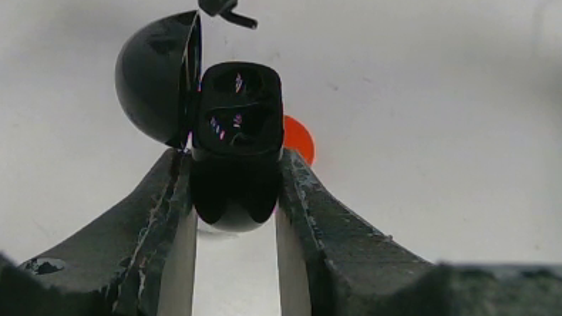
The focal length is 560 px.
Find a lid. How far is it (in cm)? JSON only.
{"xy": [158, 64], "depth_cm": 12.5}
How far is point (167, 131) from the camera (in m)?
0.127
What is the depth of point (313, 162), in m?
0.358
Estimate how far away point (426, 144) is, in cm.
38.6
